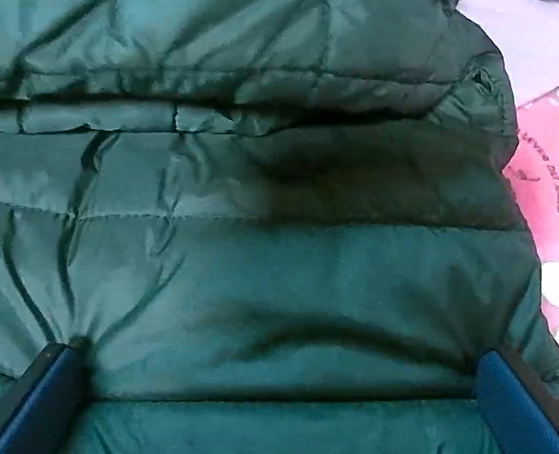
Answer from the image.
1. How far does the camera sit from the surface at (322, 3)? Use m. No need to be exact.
0.11 m
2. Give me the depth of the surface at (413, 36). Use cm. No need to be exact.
12 cm
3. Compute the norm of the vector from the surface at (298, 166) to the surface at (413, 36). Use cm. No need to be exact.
5 cm
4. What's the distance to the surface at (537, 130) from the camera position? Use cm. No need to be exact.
17 cm
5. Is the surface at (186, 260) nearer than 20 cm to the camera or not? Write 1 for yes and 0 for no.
1
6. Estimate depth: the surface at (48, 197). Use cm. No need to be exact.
12 cm
